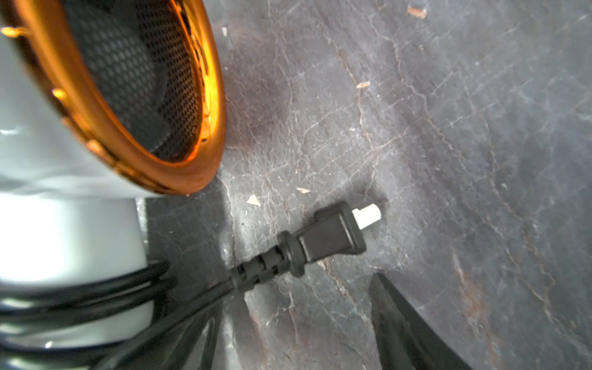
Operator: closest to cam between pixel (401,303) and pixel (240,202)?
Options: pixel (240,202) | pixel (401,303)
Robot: pixel (401,303)
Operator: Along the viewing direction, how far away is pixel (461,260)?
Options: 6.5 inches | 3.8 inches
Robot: 3.8 inches
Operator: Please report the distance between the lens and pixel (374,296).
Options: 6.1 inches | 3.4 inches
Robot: 3.4 inches
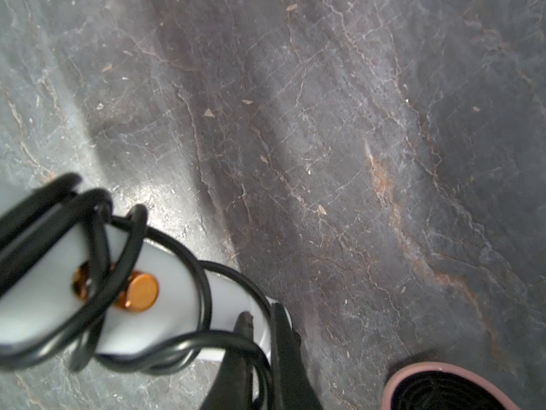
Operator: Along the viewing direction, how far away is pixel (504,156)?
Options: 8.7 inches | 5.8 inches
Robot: 5.8 inches
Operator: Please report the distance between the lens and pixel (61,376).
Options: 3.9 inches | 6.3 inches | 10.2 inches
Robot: 6.3 inches
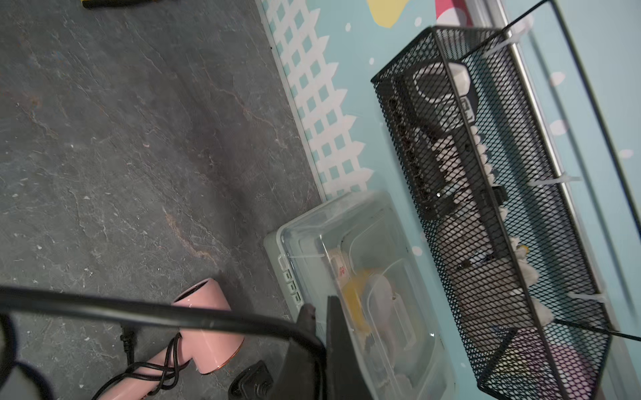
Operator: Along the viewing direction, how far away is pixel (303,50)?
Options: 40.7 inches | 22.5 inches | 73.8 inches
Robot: 22.5 inches
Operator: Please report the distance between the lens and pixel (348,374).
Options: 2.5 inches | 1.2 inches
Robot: 2.5 inches
